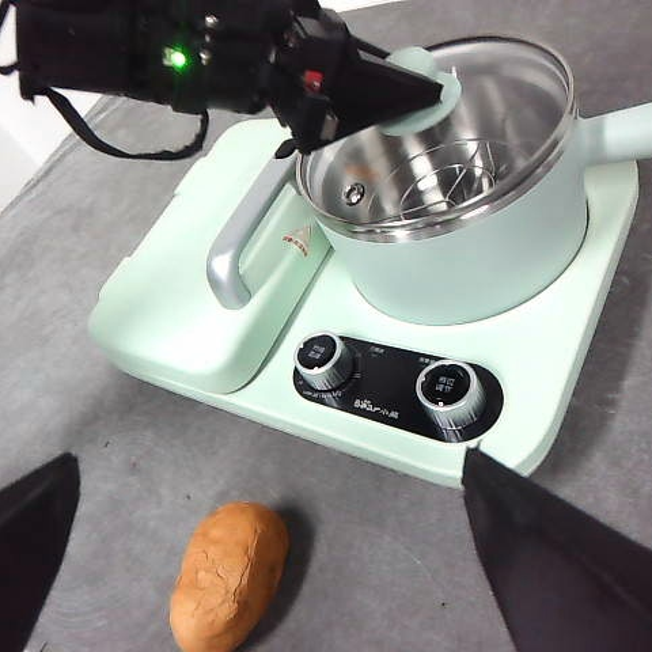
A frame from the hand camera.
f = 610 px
How far apart sideways are the gripper tips and the potato, and in what direction, in cm?
Left: 2.0 cm.
How far to the left or right of where the gripper is pointing is the pot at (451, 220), in cm?
Right: 9.0 cm.
What advance is still needed to bring the fingertips level with the pot, in cm?
20.1 cm.
As seen by the hand camera, should the hand move up or down to line up on the potato?
Down.
What is the forward (approach-axis) distance from the jaw tips to the potato, in cm?
18.5 cm.
